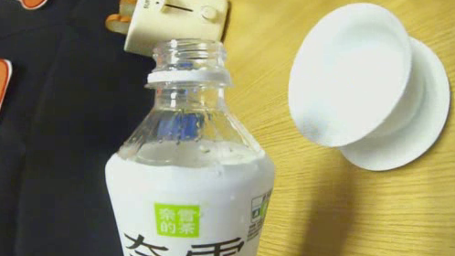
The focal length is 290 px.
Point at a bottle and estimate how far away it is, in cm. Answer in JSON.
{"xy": [188, 169], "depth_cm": 8.5}
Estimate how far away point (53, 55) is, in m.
0.570
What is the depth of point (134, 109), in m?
0.645
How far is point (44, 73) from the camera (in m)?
0.561
